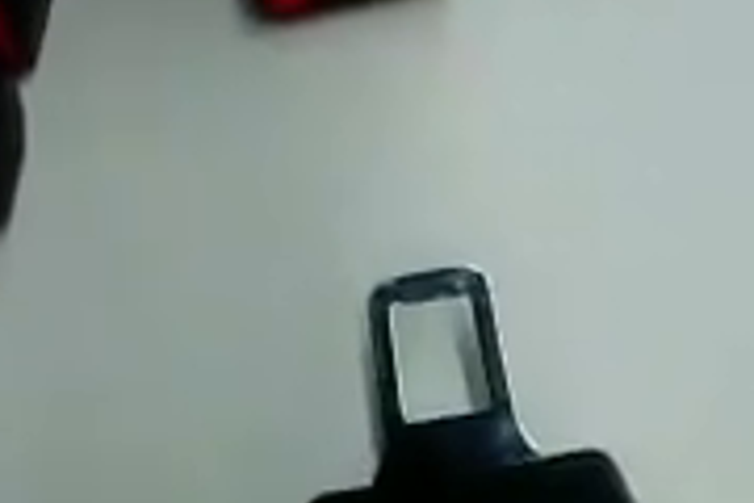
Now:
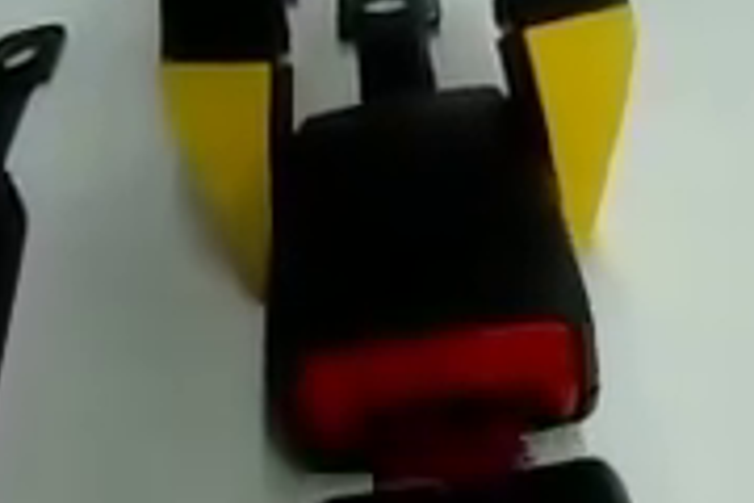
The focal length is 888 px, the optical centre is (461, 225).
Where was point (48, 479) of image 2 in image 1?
[88, 67]
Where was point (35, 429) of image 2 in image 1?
[77, 45]
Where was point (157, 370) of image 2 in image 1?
out of view
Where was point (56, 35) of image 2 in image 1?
out of view
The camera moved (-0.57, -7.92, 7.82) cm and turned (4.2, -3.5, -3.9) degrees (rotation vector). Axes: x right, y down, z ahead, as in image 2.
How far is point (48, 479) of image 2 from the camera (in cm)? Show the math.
In image 1: (88, 67)
Lens distortion: too large to triangulate
Depth ~ 14.8 cm
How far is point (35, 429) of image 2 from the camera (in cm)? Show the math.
In image 1: (77, 45)
Lens distortion: too large to triangulate
Depth ~ 15.6 cm
